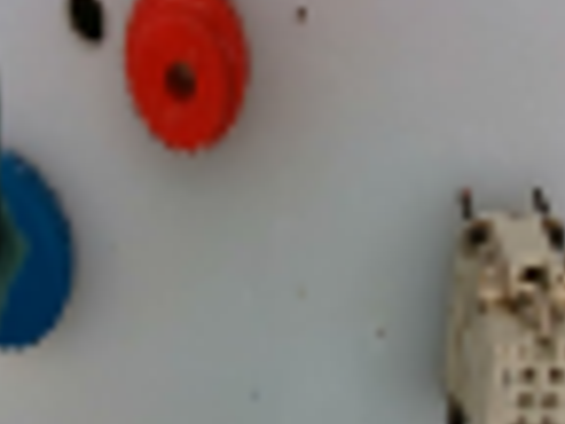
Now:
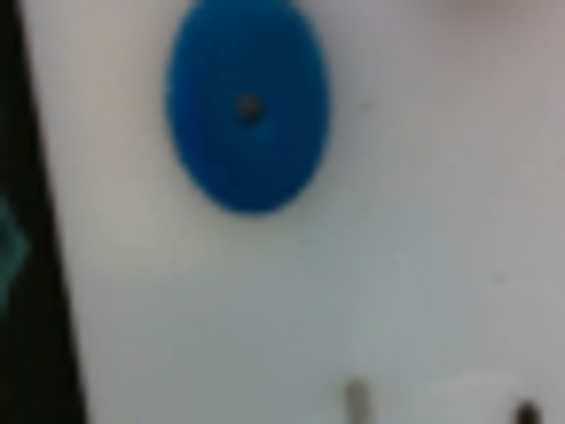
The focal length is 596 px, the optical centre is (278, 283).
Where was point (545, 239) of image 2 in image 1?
out of view
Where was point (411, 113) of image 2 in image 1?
out of view
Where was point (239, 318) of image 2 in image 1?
[314, 172]
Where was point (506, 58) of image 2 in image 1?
out of view
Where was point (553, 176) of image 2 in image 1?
out of view
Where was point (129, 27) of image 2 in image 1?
out of view
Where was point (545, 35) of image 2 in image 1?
out of view
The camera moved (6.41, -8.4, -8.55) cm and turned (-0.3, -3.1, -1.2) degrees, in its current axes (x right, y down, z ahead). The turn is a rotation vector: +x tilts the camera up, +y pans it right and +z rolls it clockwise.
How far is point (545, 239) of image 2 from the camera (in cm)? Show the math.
Match in image 1: out of view, so can't triangulate
Depth by eye ≈ 36.3 cm
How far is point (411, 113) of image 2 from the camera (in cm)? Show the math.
Match in image 1: out of view, so can't triangulate
Depth by eye ≈ 34.5 cm
